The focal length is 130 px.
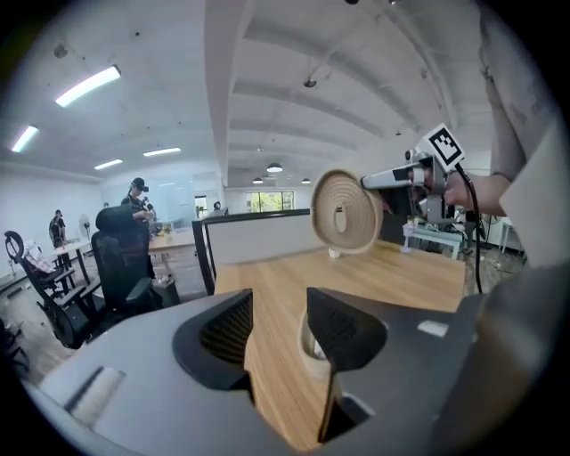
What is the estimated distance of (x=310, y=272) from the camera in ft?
2.012

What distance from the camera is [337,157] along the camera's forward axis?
21.045ft

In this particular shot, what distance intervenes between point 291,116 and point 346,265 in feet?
15.306

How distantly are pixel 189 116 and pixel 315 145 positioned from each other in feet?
16.305

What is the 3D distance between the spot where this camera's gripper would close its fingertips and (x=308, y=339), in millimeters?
202

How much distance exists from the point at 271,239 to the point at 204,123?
15.017 feet

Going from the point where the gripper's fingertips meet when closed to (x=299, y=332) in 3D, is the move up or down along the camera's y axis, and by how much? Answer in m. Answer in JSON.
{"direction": "down", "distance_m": 0.163}

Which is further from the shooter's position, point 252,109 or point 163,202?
point 163,202

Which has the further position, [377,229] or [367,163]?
[367,163]

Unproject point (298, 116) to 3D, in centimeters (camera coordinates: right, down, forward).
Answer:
(52.6, -345.8, 353.7)

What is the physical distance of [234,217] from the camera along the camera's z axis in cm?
72.1

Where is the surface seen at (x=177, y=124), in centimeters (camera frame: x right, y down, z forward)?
(-311.7, -303.3, 281.8)

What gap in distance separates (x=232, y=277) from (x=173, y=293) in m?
1.329

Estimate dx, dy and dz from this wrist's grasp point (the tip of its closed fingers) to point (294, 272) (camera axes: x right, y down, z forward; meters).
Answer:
(0.051, 0.171, 0.513)

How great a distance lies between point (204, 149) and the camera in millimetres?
4288

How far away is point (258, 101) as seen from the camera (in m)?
2.720

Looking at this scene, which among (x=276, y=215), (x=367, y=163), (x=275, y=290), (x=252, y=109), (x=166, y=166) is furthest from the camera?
(x=367, y=163)

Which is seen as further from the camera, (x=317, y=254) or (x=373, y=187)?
(x=317, y=254)

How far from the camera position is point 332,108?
3111 mm

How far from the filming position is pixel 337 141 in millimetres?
5038

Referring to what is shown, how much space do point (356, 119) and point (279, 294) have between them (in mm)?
5552

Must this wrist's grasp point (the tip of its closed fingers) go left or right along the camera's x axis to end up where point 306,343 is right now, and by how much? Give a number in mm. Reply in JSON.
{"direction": "right", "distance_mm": 39}

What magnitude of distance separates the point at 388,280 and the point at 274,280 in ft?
1.646

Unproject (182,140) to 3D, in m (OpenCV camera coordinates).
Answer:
(-3.520, -3.012, 3.607)

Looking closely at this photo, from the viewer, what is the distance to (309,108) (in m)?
3.086

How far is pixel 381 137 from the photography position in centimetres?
417.0

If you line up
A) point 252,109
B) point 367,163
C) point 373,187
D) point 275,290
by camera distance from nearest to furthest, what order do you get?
1. point 373,187
2. point 275,290
3. point 252,109
4. point 367,163
